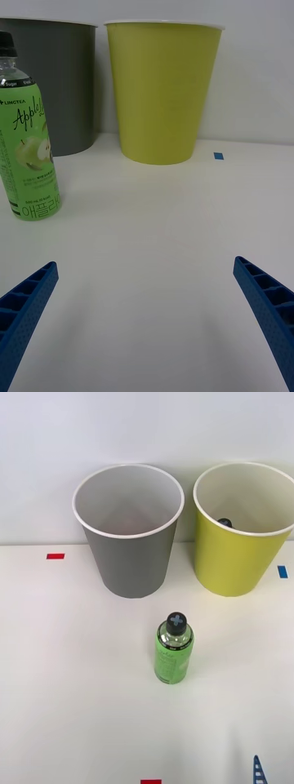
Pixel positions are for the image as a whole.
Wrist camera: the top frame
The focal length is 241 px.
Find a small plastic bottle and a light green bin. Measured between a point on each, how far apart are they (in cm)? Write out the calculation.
Small plastic bottle: pixel (29, 132), depth ≈ 25.5 cm
Light green bin: pixel (162, 92), depth ≈ 39.3 cm
Offset in the image plane ≈ 18.3 cm
Depth offset = 39.3 − 25.5 = 13.8 cm
Straight-line distance = √(offset in the image plane² + depth offset²) = √(18.3² + 13.8²) = 22.9 cm
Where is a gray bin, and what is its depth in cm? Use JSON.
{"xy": [64, 85], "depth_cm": 42.3}
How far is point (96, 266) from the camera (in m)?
0.258
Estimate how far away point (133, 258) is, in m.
0.270
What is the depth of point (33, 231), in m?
0.301
